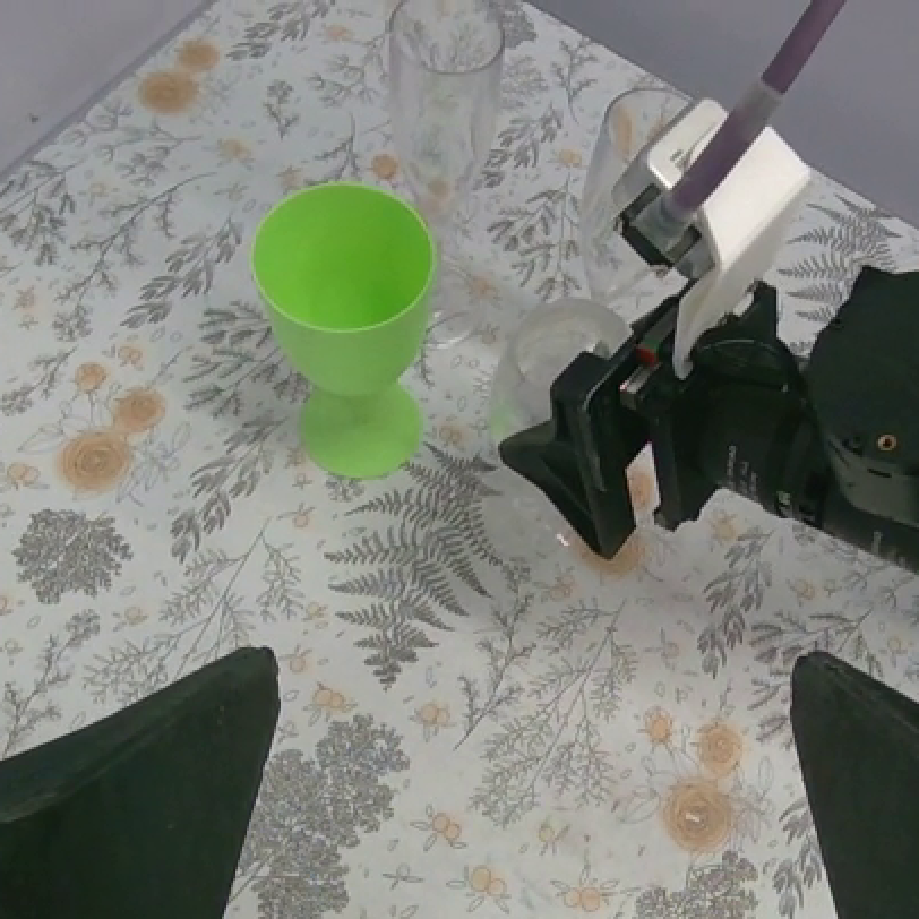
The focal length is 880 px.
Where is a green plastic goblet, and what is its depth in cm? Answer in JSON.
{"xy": [342, 250], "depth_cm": 44.5}
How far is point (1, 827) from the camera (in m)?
0.08
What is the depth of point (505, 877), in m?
0.48
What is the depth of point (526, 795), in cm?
49.6
